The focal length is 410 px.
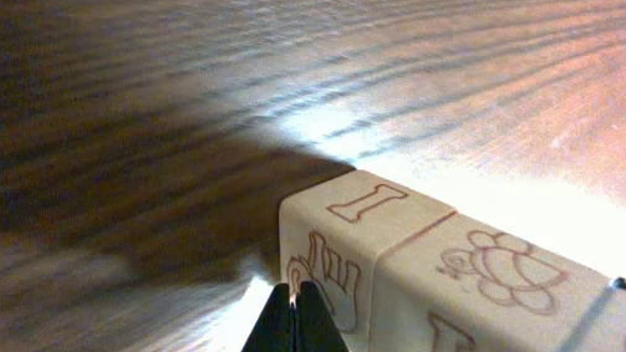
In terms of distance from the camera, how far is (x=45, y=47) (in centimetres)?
5.9

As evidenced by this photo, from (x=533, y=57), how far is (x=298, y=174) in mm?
131

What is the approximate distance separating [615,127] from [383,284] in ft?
0.992

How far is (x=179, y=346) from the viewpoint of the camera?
9.2 centimetres

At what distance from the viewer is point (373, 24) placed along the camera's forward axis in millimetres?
104

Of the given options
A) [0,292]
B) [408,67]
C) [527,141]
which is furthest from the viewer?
[527,141]

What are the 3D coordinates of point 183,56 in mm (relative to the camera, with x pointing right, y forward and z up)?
(-24, 73, 22)

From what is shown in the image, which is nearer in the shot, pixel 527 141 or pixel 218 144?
pixel 218 144

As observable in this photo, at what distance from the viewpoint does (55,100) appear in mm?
62

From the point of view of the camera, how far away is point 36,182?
0.063 meters

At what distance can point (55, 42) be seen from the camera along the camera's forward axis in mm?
60

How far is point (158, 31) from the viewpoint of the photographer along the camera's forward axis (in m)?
0.069

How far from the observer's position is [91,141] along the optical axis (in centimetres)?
6.7

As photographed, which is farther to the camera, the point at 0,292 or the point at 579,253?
the point at 579,253

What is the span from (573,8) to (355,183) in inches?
6.14

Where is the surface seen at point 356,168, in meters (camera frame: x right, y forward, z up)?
(0.012, 0.115, 0.002)

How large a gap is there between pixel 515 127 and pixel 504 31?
1.85 inches

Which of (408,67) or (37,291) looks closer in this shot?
(37,291)

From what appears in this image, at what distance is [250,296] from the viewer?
0.102 metres

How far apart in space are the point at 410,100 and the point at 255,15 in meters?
0.059

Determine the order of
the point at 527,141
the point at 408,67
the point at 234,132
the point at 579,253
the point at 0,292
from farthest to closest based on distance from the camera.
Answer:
1. the point at 579,253
2. the point at 527,141
3. the point at 408,67
4. the point at 234,132
5. the point at 0,292

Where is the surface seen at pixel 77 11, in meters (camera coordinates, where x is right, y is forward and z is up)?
(-0.037, 0.060, 0.026)

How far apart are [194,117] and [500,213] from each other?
0.543 ft
